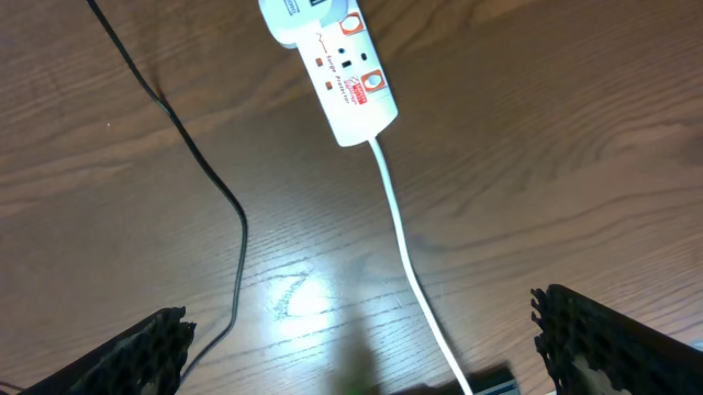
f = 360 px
remaining stroke from the jaw tips to the white adapter at 313,25 (cm) = 24.9
up-down alignment to the white adapter at 313,25, tool frame (cm) = up 7.8
TCP lateral offset to the white adapter at 313,25 (cm) = left 3.0
